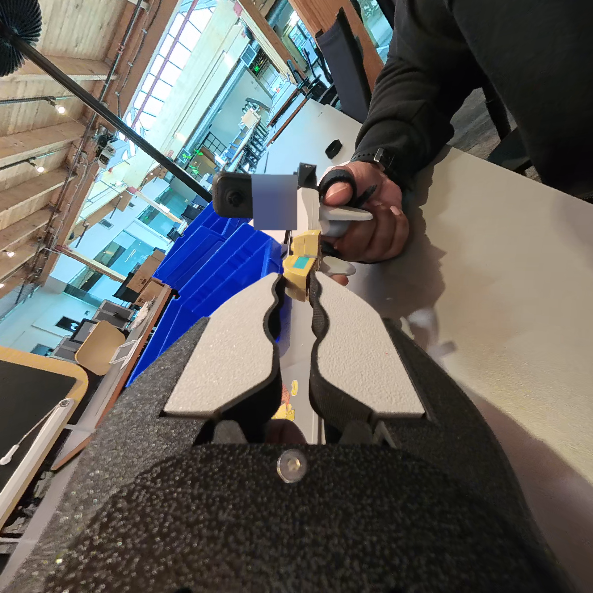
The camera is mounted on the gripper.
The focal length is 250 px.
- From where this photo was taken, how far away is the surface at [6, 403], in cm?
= 40.1
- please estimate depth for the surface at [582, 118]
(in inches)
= 6.8
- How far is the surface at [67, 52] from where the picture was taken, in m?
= 3.528
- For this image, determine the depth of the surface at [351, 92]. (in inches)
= 31.4
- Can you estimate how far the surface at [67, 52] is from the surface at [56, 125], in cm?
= 138.1
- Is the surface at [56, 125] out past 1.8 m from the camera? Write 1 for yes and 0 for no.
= 1
